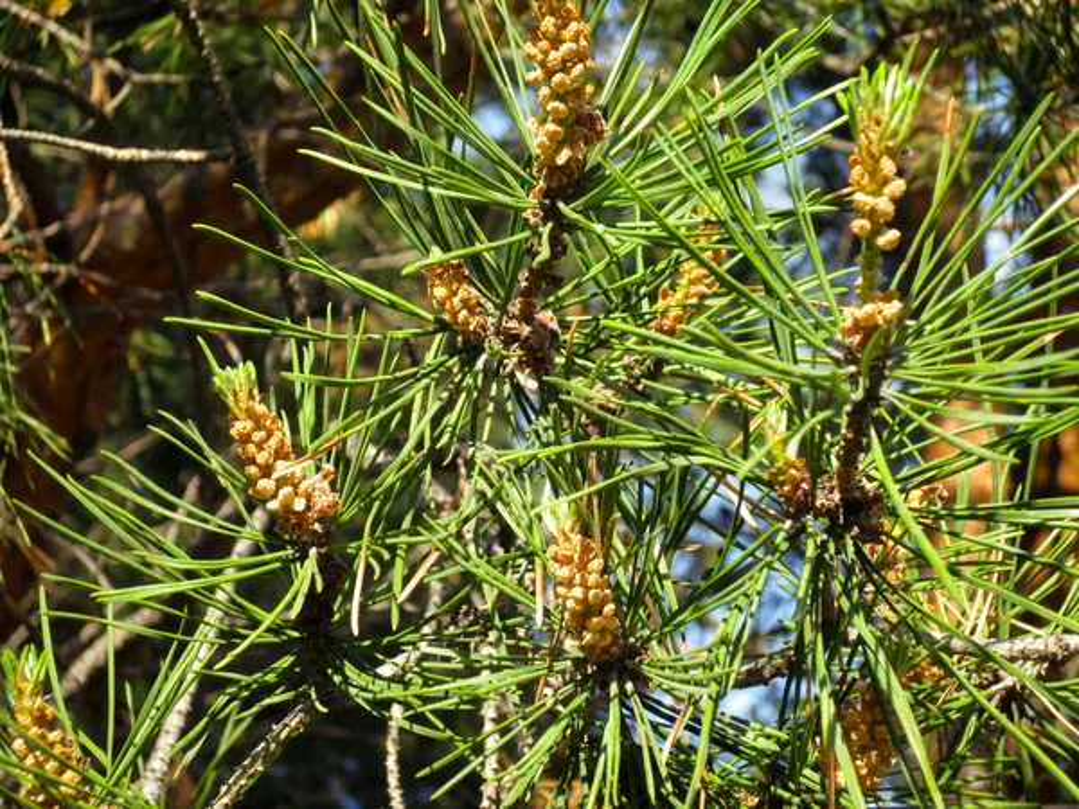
Before I go further, how long is the cluster of pollen cone located at column 873, row 227? Roughly is fine.
About 50 millimeters.

